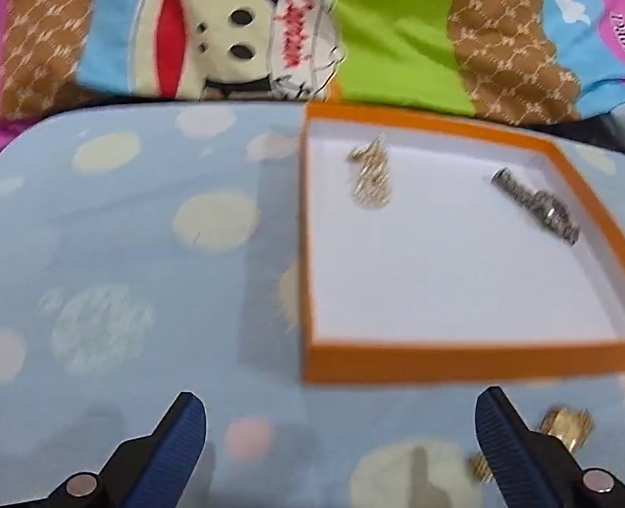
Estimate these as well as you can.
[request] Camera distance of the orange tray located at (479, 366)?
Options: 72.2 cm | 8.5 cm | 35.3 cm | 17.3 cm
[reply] 17.3 cm
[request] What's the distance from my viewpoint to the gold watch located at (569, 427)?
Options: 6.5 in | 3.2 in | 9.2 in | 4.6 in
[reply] 6.5 in
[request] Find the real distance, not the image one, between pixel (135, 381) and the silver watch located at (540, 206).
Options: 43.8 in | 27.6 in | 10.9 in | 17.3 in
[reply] 10.9 in
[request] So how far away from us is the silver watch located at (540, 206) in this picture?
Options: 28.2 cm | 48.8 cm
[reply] 28.2 cm
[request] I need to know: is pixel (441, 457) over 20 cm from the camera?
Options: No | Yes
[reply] No
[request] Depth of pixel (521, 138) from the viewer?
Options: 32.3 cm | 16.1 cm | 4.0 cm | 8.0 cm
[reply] 32.3 cm
